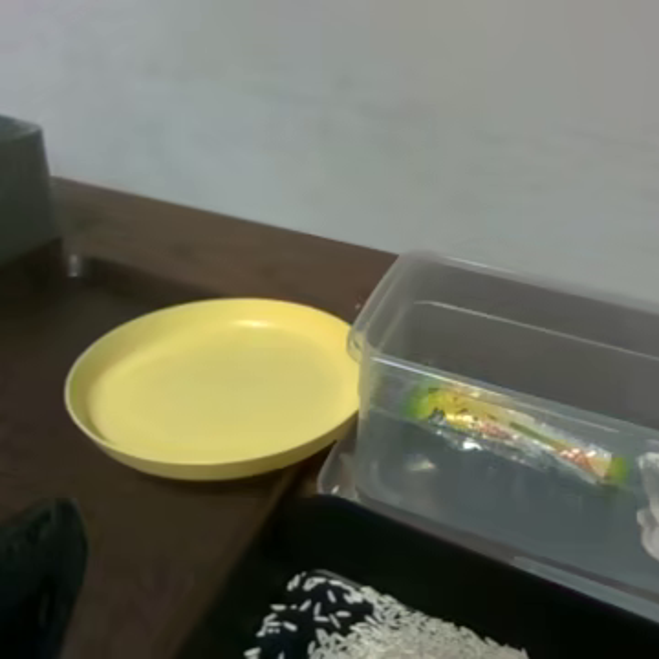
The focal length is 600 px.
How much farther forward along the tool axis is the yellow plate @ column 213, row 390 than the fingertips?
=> about 26.0 cm
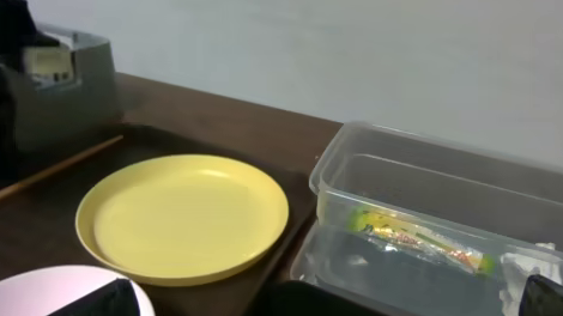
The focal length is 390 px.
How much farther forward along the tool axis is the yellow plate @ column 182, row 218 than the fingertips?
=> about 24.6 cm
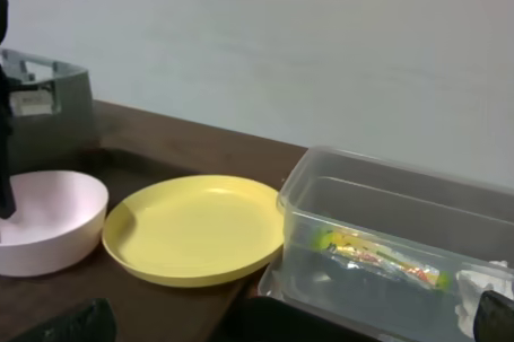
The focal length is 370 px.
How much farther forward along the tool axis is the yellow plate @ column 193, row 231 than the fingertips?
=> about 26.1 cm
